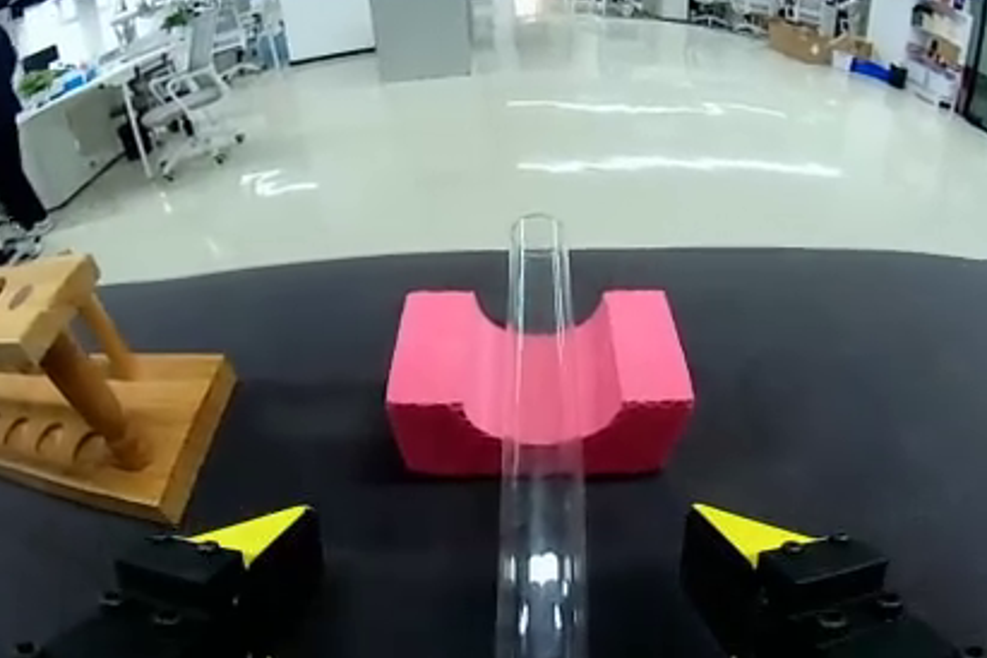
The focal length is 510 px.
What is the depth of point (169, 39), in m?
2.650
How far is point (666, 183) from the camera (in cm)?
210.6
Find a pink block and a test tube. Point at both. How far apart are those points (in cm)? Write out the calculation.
Pink block: pixel (630, 411), depth ~ 12.7 cm
Test tube: pixel (539, 618), depth ~ 10.9 cm
Gap across the image ~ 5.4 cm
Depth gap = 12.7 - 10.9 = 1.8 cm
Distance = sqrt(gap across the image**2 + depth gap**2) = sqrt(5.4**2 + 1.8**2) = 5.7 cm
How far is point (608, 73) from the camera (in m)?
3.368
